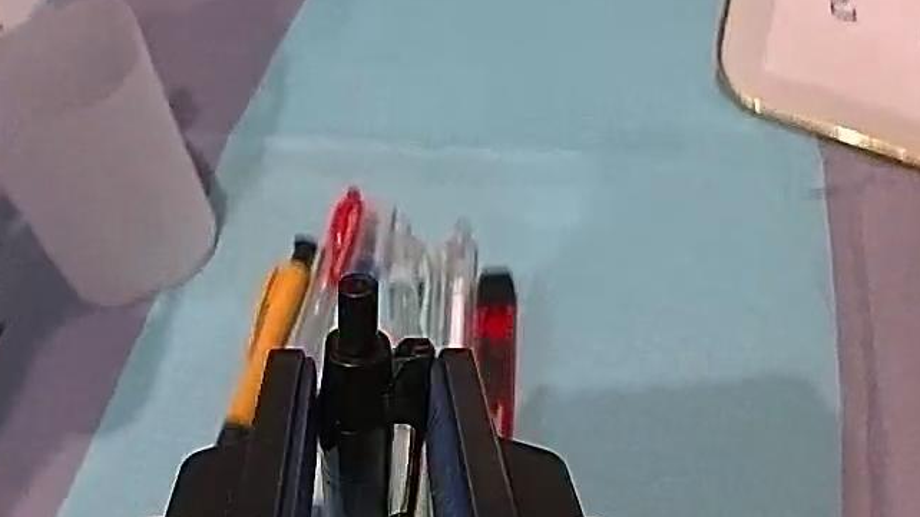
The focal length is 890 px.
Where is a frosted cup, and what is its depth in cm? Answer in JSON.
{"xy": [92, 161], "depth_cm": 28.9}
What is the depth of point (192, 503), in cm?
8.9
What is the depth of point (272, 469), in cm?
9.2
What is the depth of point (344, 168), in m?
0.371
